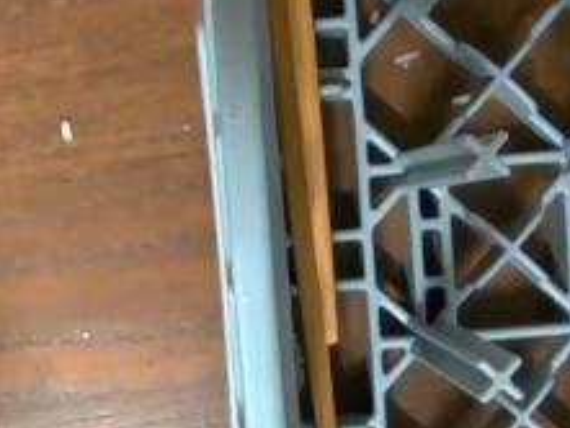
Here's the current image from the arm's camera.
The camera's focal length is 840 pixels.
distance camera the point at x=11, y=210
No need to be exact.
Approximately 28 cm.
How much distance separates the camera from the point at x=150, y=305? No need to be exact.
That's 28 cm.
Distance of the point at x=65, y=282 from the lens? No need to be exact.
28 cm from the camera.
does the point at x=127, y=194 exceed 40 cm in distance from the camera
Answer yes or no.
No
What's the depth of the point at x=346, y=369 in this frame? No need to be exact.
The camera is 27 cm from the point at x=346, y=369.
How far is the point at x=499, y=176 to the point at x=127, y=194? No need to be exact.
Around 12 cm, point to point.
